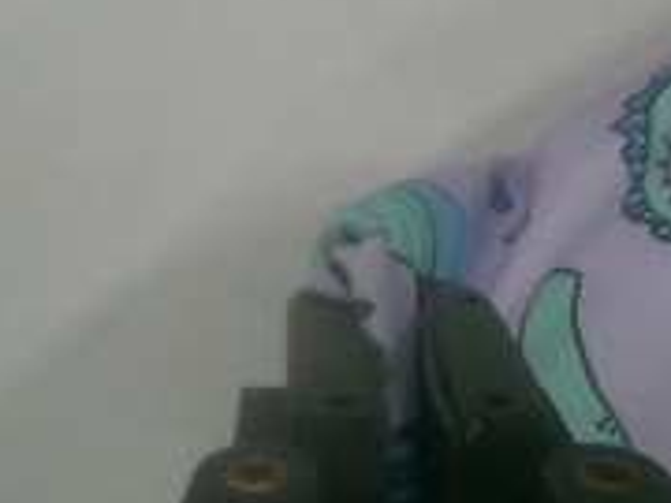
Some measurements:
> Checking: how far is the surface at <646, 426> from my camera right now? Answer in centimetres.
roughly 13.3 centimetres
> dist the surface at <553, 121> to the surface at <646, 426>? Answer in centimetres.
roughly 6.9 centimetres
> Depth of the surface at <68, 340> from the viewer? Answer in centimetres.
roughly 12.4 centimetres
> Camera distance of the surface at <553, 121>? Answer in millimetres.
roughly 173 millimetres
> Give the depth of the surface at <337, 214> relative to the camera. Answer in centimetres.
roughly 14.0 centimetres
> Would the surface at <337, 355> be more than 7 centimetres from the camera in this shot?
yes
